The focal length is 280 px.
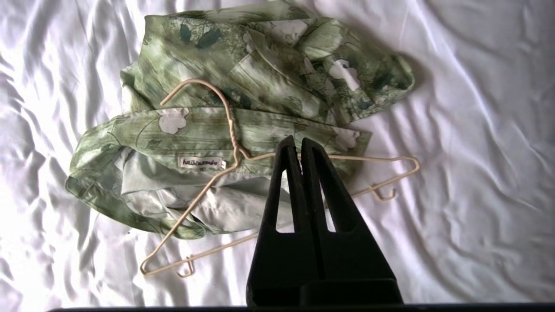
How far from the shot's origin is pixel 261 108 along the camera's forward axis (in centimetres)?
32.4

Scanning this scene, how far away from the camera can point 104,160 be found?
0.341 meters

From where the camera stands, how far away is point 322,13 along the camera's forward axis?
357 millimetres

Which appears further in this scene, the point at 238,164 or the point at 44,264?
the point at 44,264

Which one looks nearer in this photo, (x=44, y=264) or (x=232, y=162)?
(x=232, y=162)

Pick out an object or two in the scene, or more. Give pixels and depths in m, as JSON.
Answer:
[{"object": "shirt", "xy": [260, 87], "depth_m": 0.310}]

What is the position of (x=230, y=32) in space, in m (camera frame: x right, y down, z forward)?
(-0.050, -0.132, 0.296)

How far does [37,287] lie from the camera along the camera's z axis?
401 millimetres

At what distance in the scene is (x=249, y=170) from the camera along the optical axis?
1.132 ft

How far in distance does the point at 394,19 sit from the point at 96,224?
0.493m

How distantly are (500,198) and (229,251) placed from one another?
37.0cm

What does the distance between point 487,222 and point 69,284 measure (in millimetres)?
590

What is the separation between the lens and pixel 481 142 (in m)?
0.357

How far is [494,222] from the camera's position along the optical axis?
1.196 feet

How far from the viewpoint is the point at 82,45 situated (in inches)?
14.77

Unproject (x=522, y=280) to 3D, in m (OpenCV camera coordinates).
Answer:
(0.332, 0.169, 0.375)

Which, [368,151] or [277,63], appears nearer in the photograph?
[277,63]

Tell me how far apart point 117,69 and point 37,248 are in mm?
283
